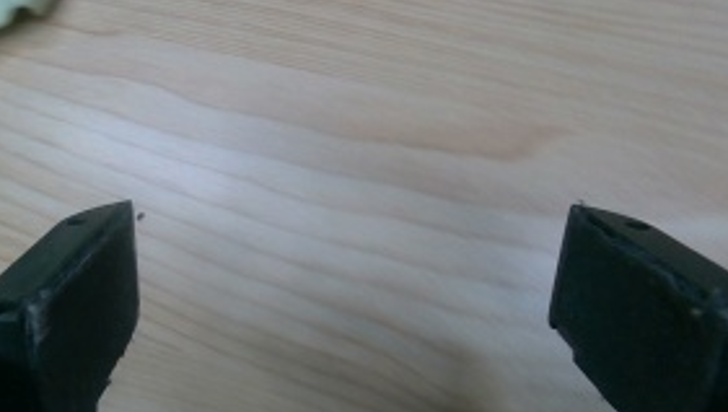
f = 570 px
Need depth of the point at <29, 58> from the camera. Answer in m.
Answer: Estimated at 0.168 m.
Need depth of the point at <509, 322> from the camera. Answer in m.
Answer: Estimated at 0.137 m.
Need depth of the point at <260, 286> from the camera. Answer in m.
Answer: Estimated at 0.138 m.
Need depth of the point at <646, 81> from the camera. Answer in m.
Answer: Estimated at 0.169 m.
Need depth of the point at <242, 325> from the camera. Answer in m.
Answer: Estimated at 0.133 m.
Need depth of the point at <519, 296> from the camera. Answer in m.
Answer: Estimated at 0.140 m.
